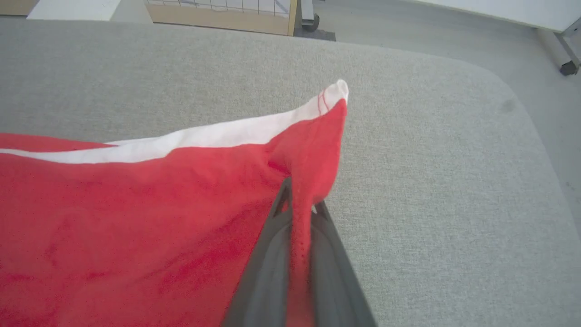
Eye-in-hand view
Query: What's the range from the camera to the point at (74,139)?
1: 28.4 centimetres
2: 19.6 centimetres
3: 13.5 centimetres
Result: 2
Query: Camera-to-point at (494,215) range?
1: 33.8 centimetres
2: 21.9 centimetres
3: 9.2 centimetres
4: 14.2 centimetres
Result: 2
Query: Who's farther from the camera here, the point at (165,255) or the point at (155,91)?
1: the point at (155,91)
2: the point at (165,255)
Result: 1
